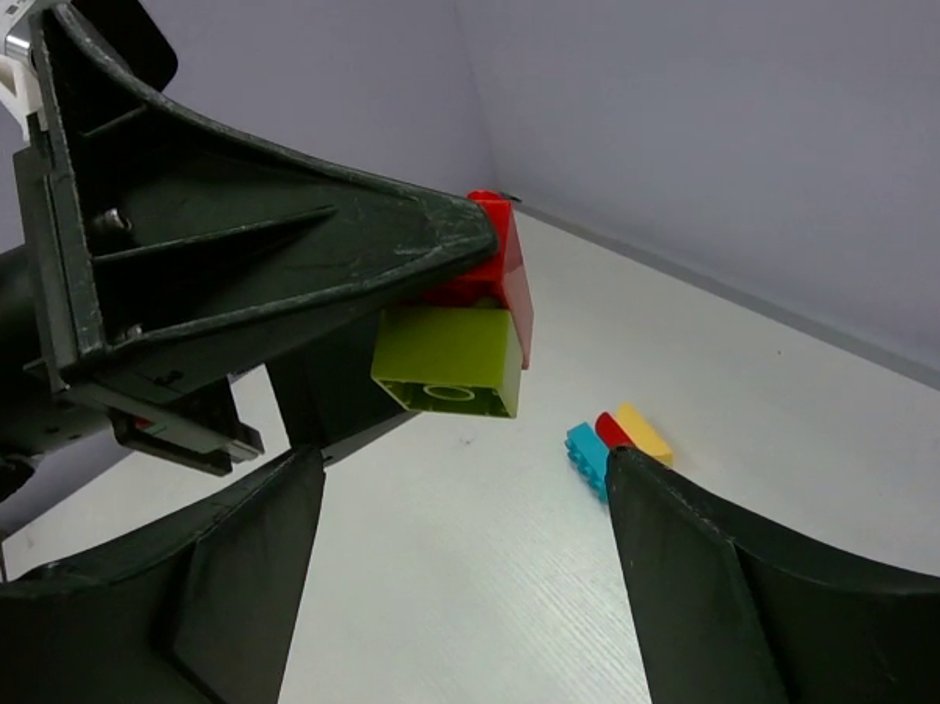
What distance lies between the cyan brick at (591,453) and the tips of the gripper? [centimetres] The fingertips are 35.1 cm from the cyan brick at (591,453).
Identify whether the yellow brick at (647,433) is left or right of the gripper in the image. Right for the yellow brick at (647,433).
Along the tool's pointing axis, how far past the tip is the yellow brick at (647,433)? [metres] 0.199 m forward.
